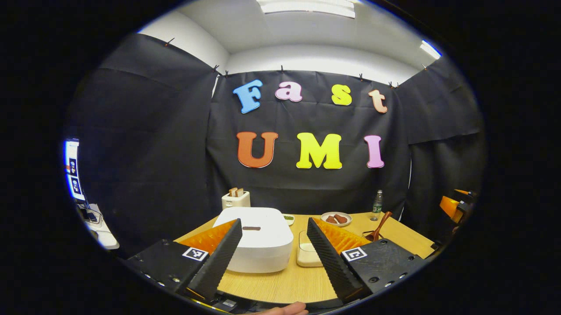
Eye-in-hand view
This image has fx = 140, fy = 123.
Please verify whether the lens is less than 200 cm from the toaster at [236, 199]. (Y/N)
Y

Please verify whether the lens is less than 59 cm from the spoon at [375, 233]. (Y/N)
Y

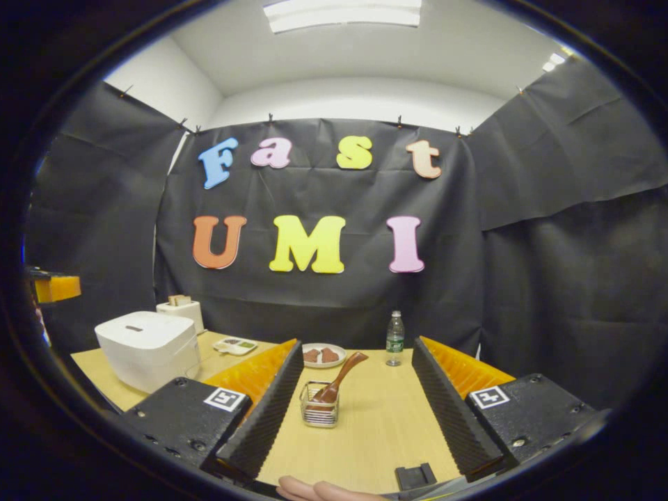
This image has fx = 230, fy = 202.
Please verify whether the lens is less than 50 cm from the spot at pixel [184, 168]. (Y/N)
N

Please verify whether the lens is less than 60 cm from the small dish at [234, 345]. (Y/N)
N

